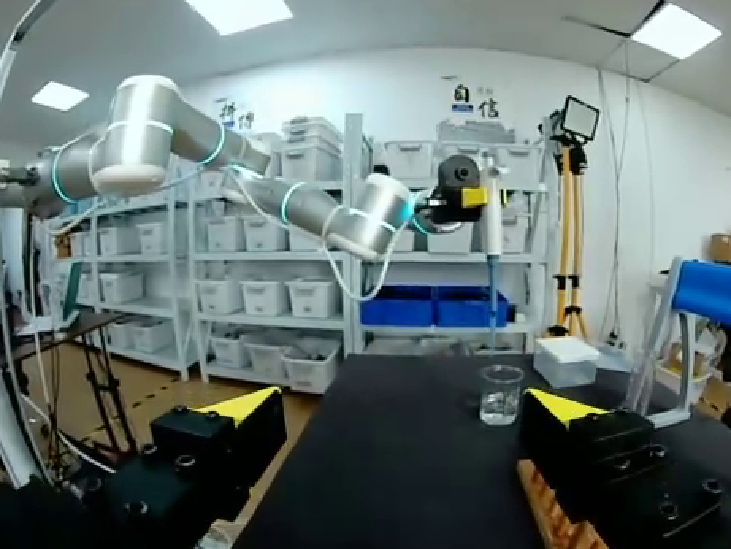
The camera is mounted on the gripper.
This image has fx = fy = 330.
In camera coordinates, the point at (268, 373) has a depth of 2.1 metres.
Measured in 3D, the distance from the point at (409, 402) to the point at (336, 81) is 2.6 metres.
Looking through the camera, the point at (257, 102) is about 2.5 metres away.
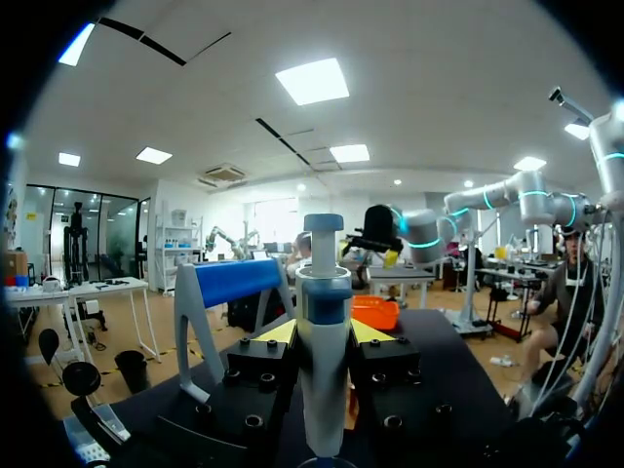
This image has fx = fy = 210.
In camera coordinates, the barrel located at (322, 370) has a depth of 0.1 metres.
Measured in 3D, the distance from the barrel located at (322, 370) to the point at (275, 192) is 5.6 metres.
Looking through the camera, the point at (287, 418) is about 0.3 metres away.
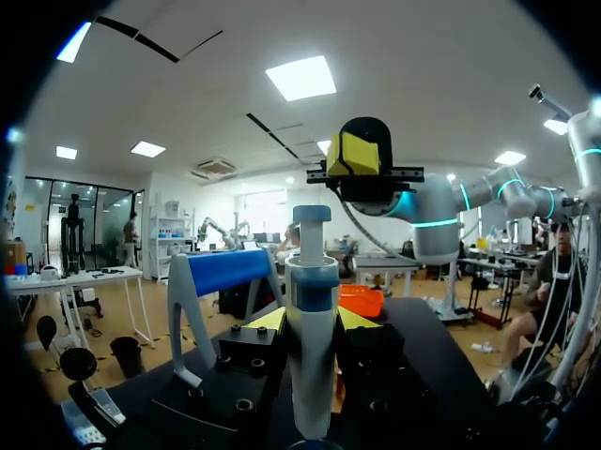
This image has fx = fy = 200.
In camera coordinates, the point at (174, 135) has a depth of 2.3 metres.
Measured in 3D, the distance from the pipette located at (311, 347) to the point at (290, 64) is 2.0 metres.
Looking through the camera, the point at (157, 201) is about 3.6 metres away.
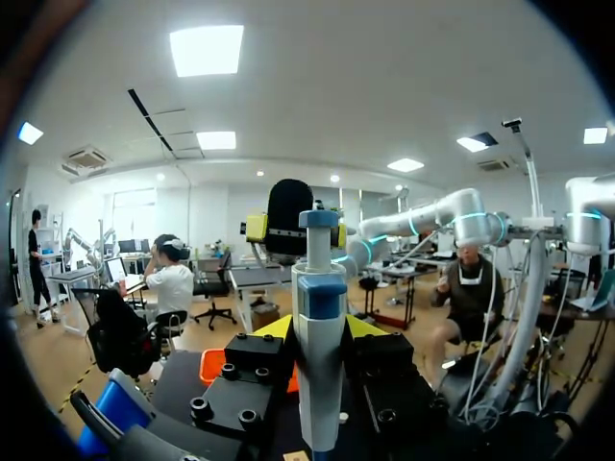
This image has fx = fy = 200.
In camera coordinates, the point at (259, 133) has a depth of 2.6 metres.
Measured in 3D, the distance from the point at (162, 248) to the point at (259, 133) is 2.1 metres.
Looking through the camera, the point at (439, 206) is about 0.6 metres away.
